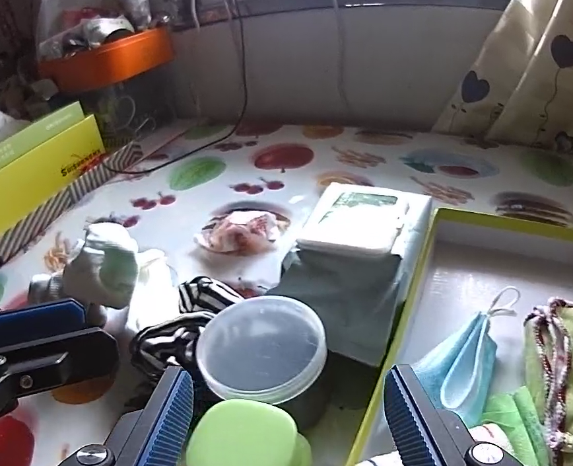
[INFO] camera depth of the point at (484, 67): 50 cm
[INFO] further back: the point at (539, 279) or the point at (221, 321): the point at (539, 279)
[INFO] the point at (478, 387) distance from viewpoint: 19 cm
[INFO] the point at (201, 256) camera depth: 39 cm
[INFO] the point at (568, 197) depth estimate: 39 cm
